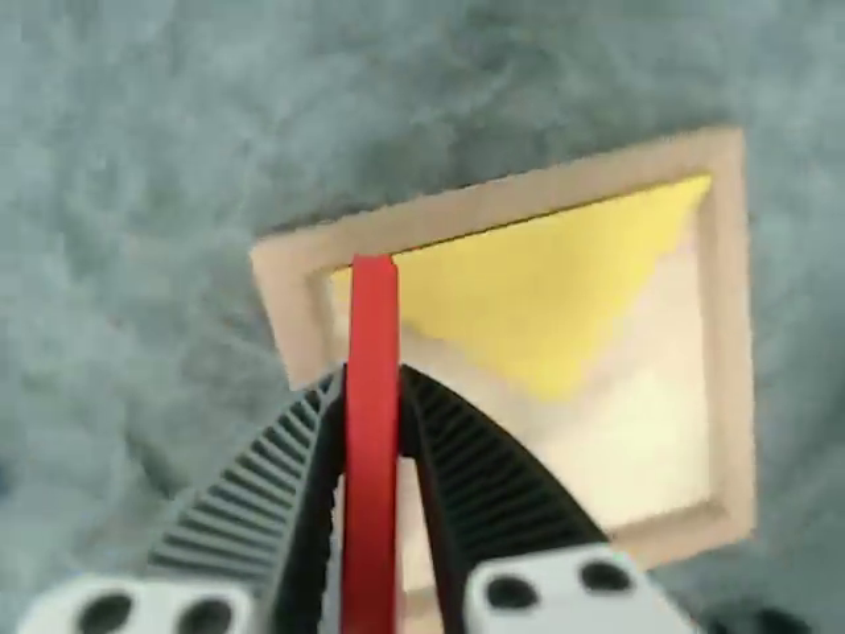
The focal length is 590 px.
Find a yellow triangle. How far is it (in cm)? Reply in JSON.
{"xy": [530, 296], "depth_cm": 14.0}
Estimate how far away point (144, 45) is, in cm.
12.7
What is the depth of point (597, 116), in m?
0.14
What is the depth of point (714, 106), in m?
0.14
